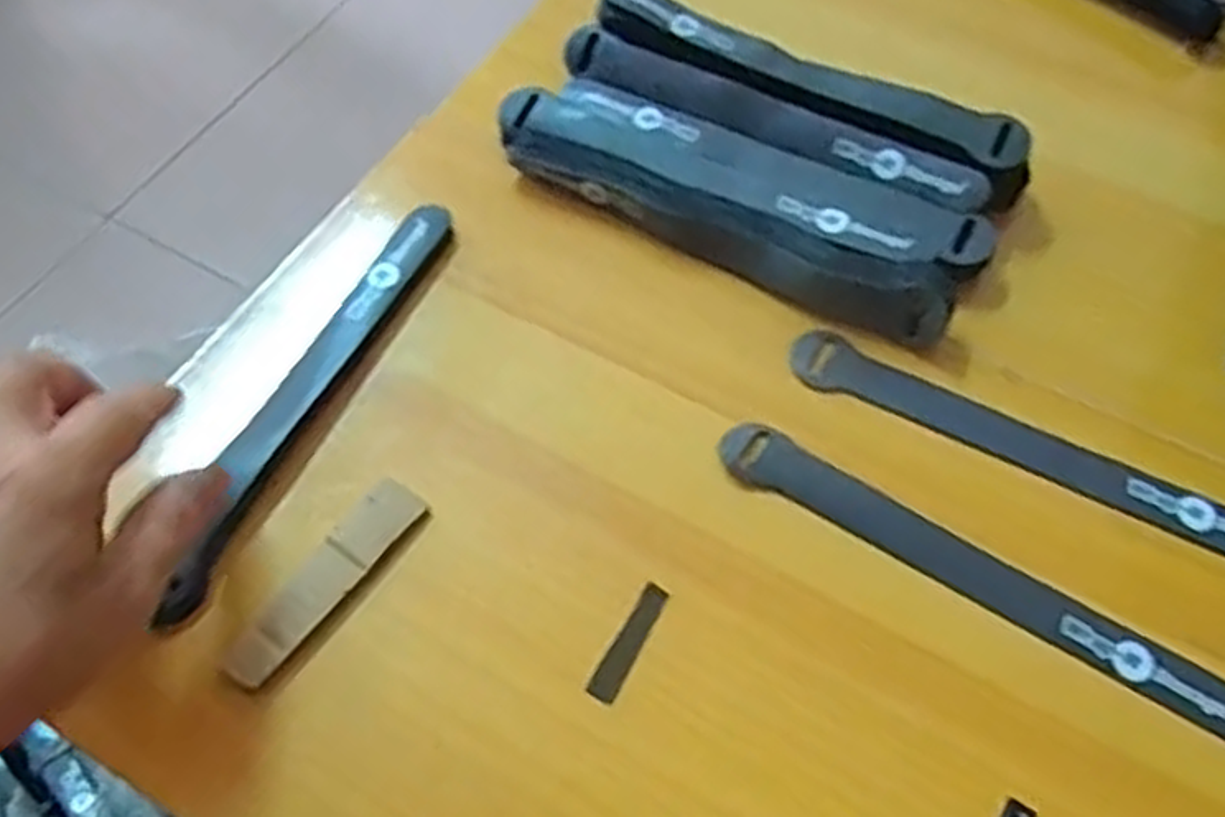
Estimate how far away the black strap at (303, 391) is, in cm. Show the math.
Endpoints: (436, 206), (153, 623)
Actual size ≈ 19.6 cm
Apparent size = sqrt((436 - 153)^2 + (623 - 206)^2) = 504 px
Focal length ≈ 1070 px
Depth = focal length * actual size / apparent size = 1070 * 19.6 / 504 = 41.6 cm
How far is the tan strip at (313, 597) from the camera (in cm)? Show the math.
Endpoints: (409, 489), (230, 680)
Actual size ≈ 9.2 cm
Apparent size = sqrt((409 - 230)^2 + (680 - 489)^2) = 262 px
Depth = focal length * actual size / apparent size = 1070 * 9.2 / 262 = 37.6 cm
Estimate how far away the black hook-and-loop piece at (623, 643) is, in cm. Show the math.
Endpoints: (657, 585), (597, 699)
Actual size ≈ 4.4 cm
Apparent size = sqrt((657 - 597)^2 + (699 - 585)^2) = 129 px
Depth = focal length * actual size / apparent size = 1070 * 4.4 / 129 = 36.5 cm
